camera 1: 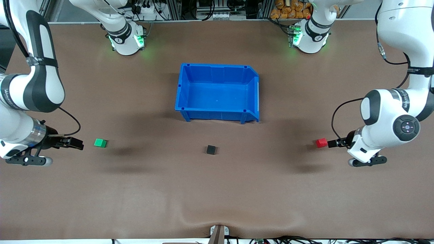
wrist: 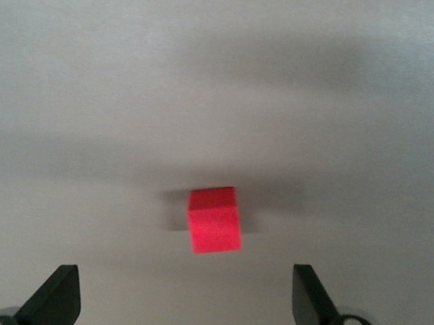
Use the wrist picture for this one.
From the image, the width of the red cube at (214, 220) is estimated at 3.4 centimetres.
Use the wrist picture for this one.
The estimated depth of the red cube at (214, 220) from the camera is 24.3 centimetres.
